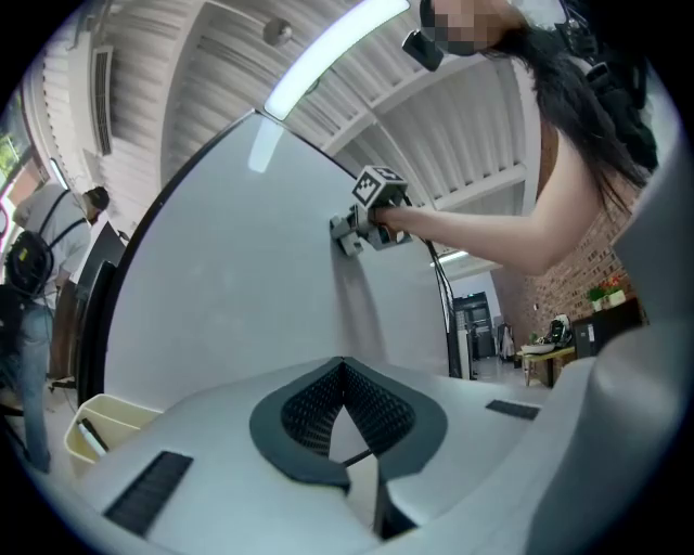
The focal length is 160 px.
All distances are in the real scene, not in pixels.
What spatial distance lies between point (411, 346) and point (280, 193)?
597 millimetres

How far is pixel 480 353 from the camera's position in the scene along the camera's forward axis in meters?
3.521

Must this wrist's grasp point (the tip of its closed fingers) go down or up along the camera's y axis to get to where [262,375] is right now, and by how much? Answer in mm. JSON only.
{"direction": "down", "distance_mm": 96}

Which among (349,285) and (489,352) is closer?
(349,285)

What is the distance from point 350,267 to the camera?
1.373 feet

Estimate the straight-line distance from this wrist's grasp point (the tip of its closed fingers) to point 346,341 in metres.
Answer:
0.246

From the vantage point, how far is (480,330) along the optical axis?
11.866 feet

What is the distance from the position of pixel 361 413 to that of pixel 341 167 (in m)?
0.685

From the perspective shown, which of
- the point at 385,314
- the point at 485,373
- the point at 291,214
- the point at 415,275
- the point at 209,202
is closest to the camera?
the point at 209,202

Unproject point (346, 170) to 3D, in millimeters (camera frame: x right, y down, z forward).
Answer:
(-5, -411, 571)

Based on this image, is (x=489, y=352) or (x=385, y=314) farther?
(x=489, y=352)

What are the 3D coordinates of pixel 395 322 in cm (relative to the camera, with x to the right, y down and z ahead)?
(14.8, 14.5, 48.9)

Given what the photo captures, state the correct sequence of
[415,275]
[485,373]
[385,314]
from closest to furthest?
1. [385,314]
2. [415,275]
3. [485,373]

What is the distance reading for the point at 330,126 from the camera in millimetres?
1276

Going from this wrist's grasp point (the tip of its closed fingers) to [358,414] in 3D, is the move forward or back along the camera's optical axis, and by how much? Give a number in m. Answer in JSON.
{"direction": "back", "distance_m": 0.029}

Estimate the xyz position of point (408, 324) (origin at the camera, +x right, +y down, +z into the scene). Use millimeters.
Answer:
(213, 171, 543)

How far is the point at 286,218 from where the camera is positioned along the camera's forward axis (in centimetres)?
32.4

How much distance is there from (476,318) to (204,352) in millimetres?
5241

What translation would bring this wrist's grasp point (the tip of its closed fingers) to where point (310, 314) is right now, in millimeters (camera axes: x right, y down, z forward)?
(-78, 20, 190)

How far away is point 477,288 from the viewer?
12.321 feet

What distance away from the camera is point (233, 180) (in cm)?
25.5

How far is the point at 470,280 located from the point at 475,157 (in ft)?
11.485

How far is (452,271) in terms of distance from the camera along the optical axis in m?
3.457

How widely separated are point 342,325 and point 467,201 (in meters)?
2.422

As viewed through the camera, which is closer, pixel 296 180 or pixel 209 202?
pixel 209 202

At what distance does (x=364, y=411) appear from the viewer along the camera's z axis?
0.251ft

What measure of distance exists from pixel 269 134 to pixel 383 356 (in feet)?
2.268
